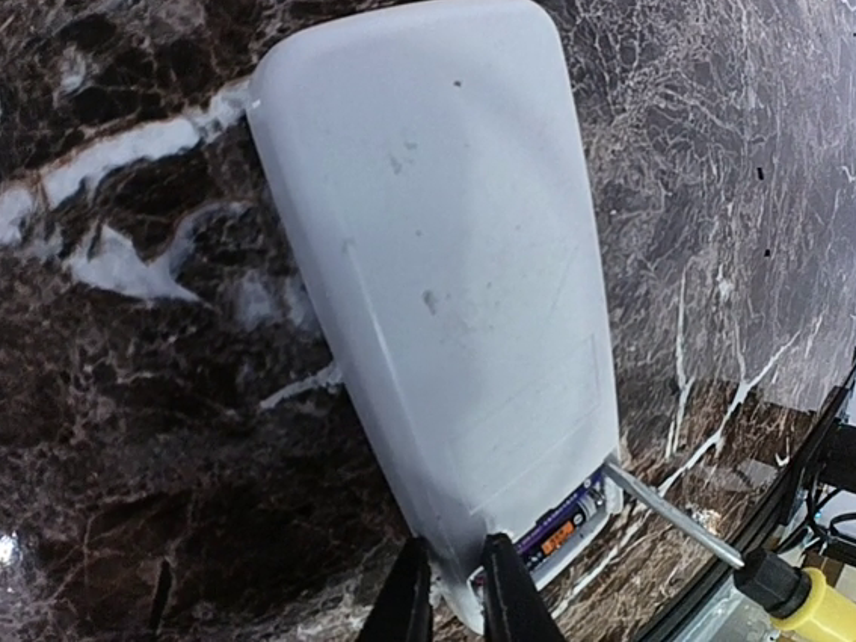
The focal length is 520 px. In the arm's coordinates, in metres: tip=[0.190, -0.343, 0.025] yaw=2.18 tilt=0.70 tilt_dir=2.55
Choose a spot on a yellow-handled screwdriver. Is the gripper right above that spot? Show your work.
Yellow-handled screwdriver: at (799, 600)
Going straight down, the gripper lands at: (458, 556)
Offset right in the image ≈ 0.064 m
Offset up in the image ≈ -0.027 m
Image right, in the arm's axes = (cos(yaw), sin(yaw)) = (cos(2.18), sin(2.18)) = (-0.572, 0.820)
Image up, in the arm's axes = (-sin(yaw), cos(yaw)) = (-0.820, -0.572)
Move = offset right * image right + offset up * image up = 0.064 * (-0.572, 0.820) + (-0.027) * (-0.820, -0.572) = (-0.014, 0.068) m
New position = tip + move = (0.190, -0.343) + (-0.014, 0.068) = (0.176, -0.275) m
Length of the move = sqrt((-0.014)^2 + 0.068^2) = 0.069 m
Lined up (within 0.02 m)? 0.069 >= 0.02, so no
